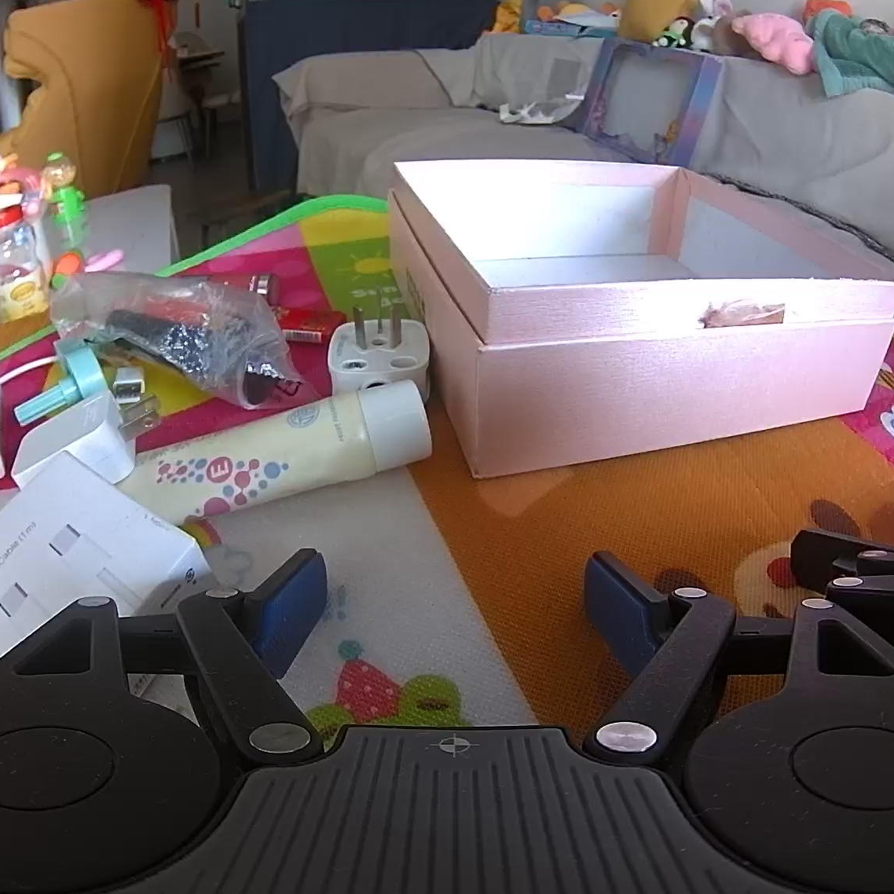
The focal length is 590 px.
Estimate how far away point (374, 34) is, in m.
1.786
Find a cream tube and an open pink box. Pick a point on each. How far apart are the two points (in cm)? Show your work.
Cream tube: pixel (294, 449), depth ≈ 17.5 cm
Open pink box: pixel (671, 379), depth ≈ 19.0 cm
Offset in the image plane ≈ 12.5 cm
Depth offset = 19.0 - 17.5 = 1.5 cm
Total distance = √(offset in the image plane² + depth offset²) = √(12.5² + 1.5²) = 12.6 cm
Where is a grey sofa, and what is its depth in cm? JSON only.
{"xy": [844, 166], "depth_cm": 76.4}
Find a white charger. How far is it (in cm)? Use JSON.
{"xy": [82, 437], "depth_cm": 16.4}
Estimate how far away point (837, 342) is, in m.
0.202
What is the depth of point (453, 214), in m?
0.328
